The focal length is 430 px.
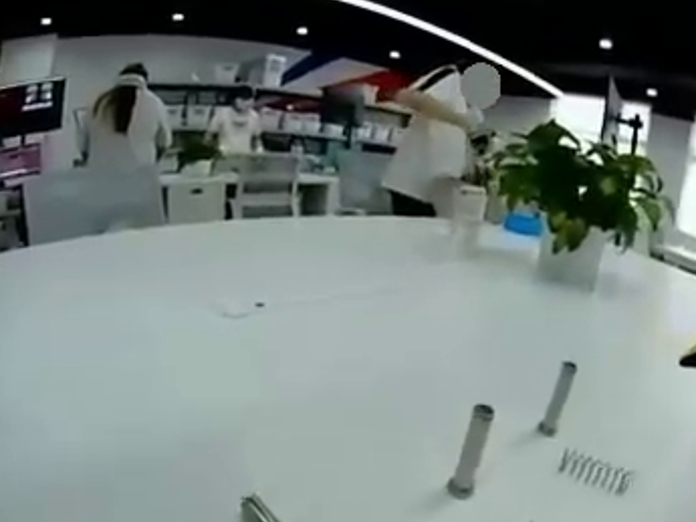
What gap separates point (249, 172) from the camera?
9.477 feet

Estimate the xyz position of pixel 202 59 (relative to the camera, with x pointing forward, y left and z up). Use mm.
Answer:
(4710, 1824, 2598)

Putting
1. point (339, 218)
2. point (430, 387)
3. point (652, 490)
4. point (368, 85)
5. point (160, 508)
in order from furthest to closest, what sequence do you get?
1. point (368, 85)
2. point (339, 218)
3. point (430, 387)
4. point (652, 490)
5. point (160, 508)

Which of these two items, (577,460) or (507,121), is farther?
(507,121)

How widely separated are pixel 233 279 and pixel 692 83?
4889 mm

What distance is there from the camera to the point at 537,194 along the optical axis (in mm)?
805

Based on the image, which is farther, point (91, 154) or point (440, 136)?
point (91, 154)

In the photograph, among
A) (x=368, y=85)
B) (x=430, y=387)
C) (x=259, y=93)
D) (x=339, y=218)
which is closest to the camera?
(x=430, y=387)

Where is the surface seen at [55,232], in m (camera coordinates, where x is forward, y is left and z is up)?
(0.944, 0.776, 0.122)

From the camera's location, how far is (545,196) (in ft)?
2.538

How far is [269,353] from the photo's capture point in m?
0.372

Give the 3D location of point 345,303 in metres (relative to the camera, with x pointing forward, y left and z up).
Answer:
(0.520, 0.003, -0.052)

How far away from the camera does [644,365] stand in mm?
416

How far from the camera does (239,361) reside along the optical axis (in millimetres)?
354

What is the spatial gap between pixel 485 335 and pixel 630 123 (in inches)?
80.35

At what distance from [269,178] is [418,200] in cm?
157.1

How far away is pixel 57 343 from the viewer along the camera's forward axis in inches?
14.00

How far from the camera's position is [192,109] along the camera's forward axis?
473.8 centimetres

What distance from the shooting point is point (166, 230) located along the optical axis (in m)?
0.931

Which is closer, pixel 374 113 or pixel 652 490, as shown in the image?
pixel 652 490

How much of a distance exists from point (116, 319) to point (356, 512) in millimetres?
357

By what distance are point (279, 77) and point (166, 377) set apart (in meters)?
5.434

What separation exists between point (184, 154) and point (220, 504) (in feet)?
11.493
